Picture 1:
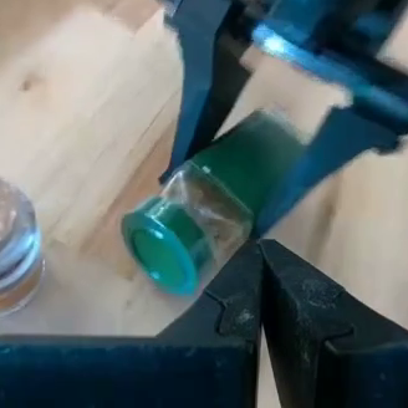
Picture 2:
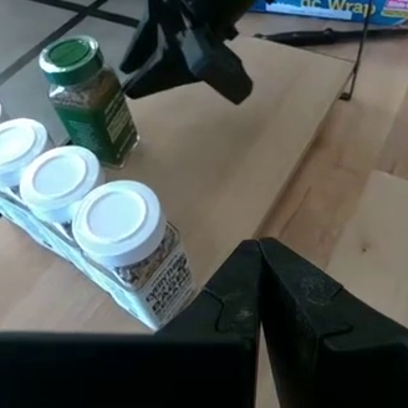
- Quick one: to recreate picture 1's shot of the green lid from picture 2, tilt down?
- no
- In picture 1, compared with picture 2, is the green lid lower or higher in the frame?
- lower
